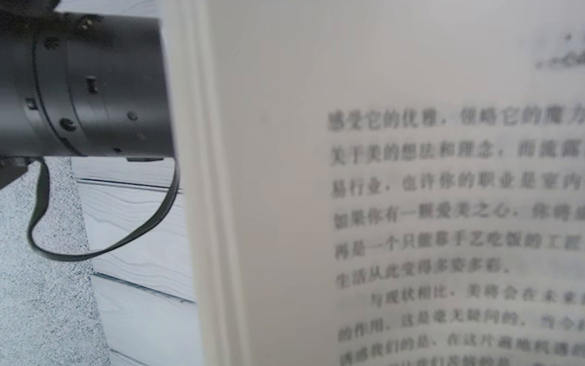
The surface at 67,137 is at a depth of 0.17m.
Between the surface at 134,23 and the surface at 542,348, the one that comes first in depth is the surface at 542,348.
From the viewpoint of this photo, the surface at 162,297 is 0.60m away.
